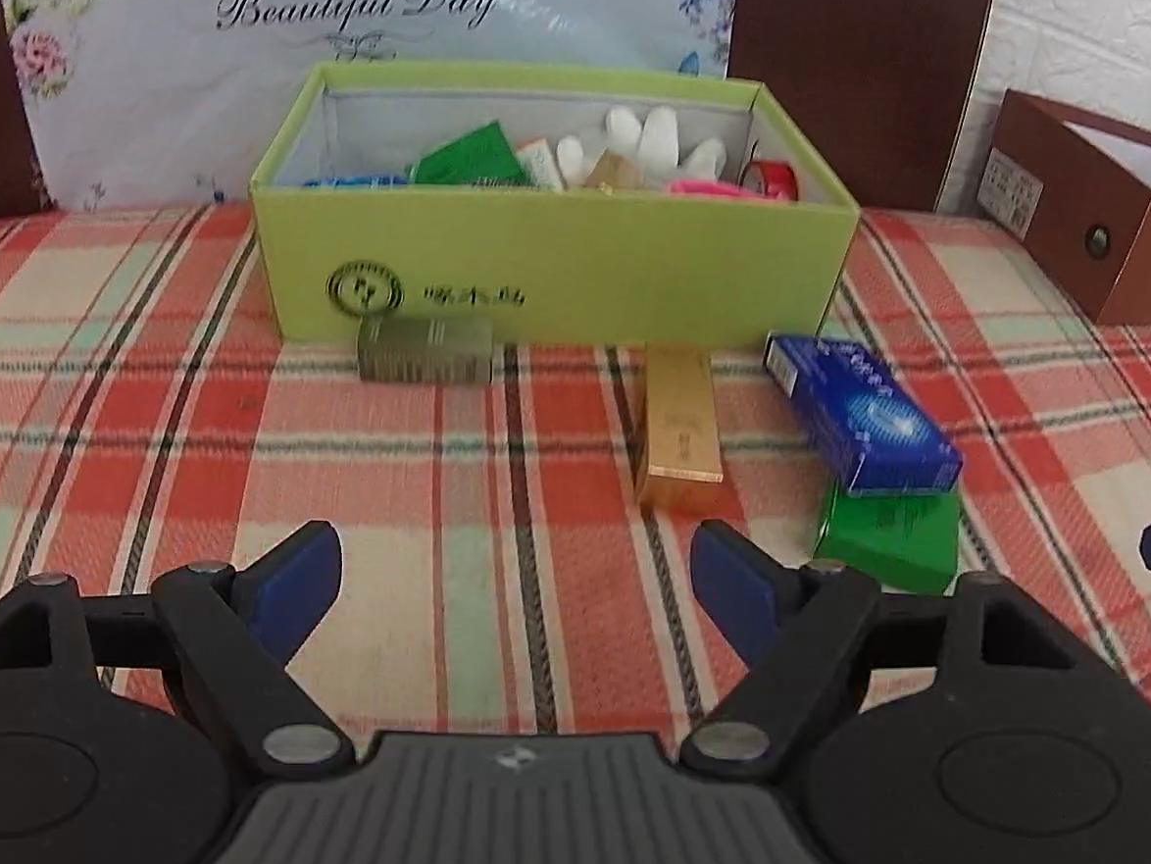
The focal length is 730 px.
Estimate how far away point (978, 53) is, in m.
0.43
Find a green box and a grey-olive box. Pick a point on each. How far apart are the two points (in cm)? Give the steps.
Green box: pixel (555, 270), depth ≈ 32.4 cm
Grey-olive box: pixel (427, 350), depth ≈ 31.8 cm
Offset across the image ≈ 6.7 cm
Depth offset = 32.4 - 31.8 = 0.6 cm
Total distance = sqrt(offset across the image^2 + depth offset^2) = sqrt(6.7^2 + 0.6^2) = 6.7 cm
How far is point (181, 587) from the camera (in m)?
0.09
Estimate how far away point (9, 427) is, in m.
0.29
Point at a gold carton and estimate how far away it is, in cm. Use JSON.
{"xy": [682, 427], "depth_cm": 28.7}
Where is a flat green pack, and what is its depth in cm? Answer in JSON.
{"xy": [893, 534], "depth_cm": 25.3}
